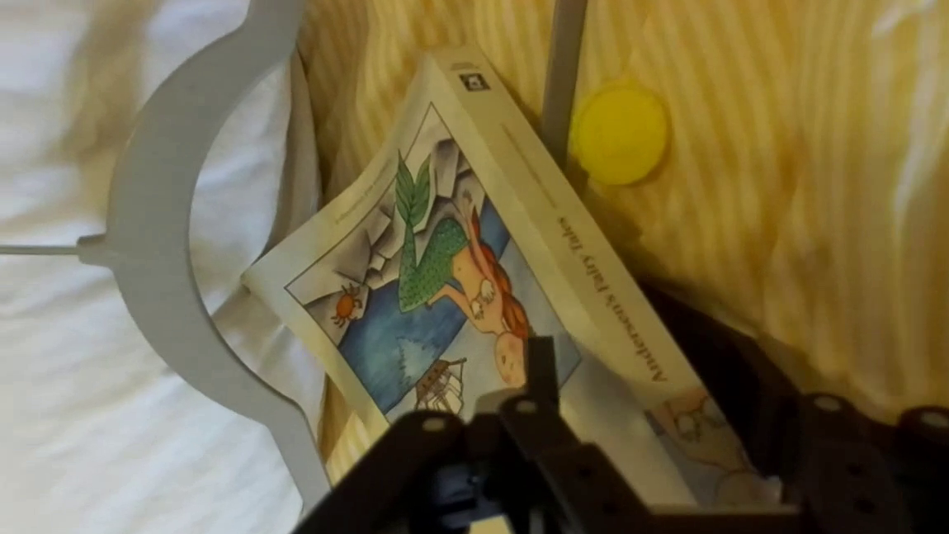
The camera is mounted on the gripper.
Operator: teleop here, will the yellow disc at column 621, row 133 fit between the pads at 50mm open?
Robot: Yes.
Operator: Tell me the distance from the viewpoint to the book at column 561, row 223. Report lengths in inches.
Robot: ~6.8in.
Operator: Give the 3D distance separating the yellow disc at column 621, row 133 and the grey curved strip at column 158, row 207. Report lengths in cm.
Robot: ~13.8cm.
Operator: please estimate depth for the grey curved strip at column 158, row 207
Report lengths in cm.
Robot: ~17.2cm.
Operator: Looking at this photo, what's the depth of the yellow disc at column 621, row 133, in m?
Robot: ~0.191m.
